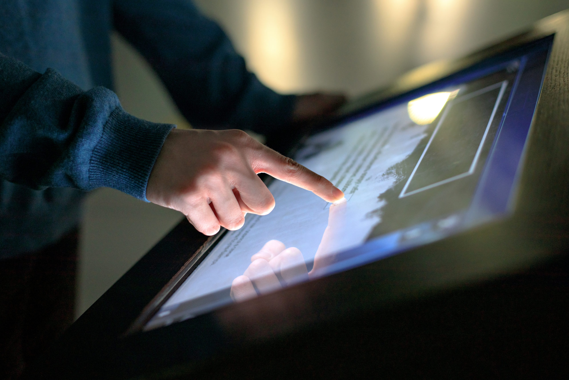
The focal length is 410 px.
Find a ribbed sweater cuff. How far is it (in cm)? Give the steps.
Pixel: (126, 153)
Opposite edges: (110, 186), (143, 120)
Span in pixels = √((143 - 110)² + (186 - 120)²) = 74 px
Physical span ≈ 6.9 cm
Depth = focal length × physical span / span in pixels = 410 × 6.9 / 74 = 38.2 cm
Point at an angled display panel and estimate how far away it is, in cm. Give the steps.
Pixel: (380, 183)
Opposite edges: (144, 328), (542, 80)
Span in pixels = √((542 - 144)² + (328 - 80)²) = 469 px
Physical span ≈ 38.1 cm
Depth = focal length × physical span / span in pixels = 410 × 38.1 / 469 = 33.3 cm
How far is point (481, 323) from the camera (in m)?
0.21
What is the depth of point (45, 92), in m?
0.37
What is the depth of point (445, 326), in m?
0.21
